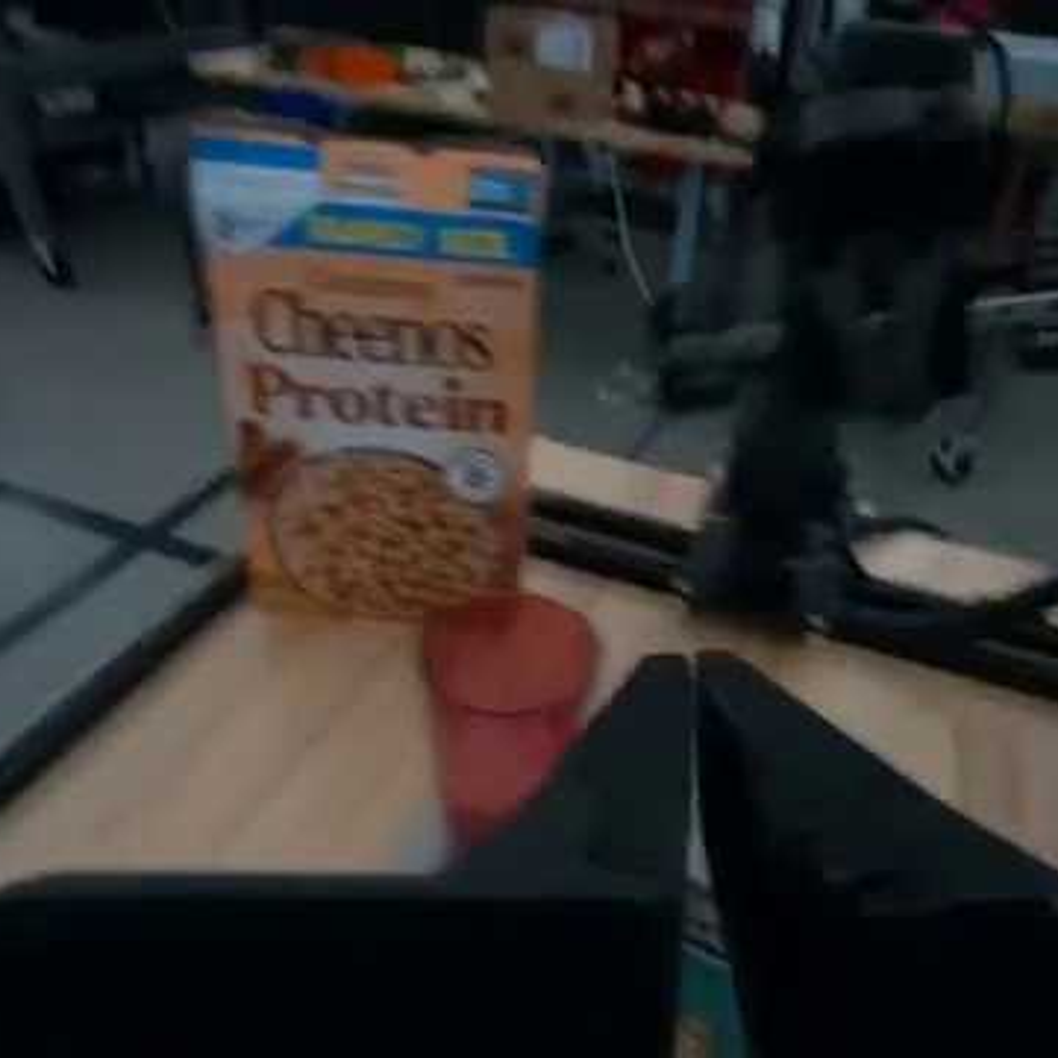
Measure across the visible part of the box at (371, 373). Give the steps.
Actual span ~ 19.7 cm
Endpoints: (222, 368), (533, 380)
Span in pixels = sqrt((533 - 222)**2 + (380 - 368)**2) = 311 px
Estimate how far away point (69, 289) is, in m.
3.341
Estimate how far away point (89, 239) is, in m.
3.718
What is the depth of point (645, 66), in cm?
273.5
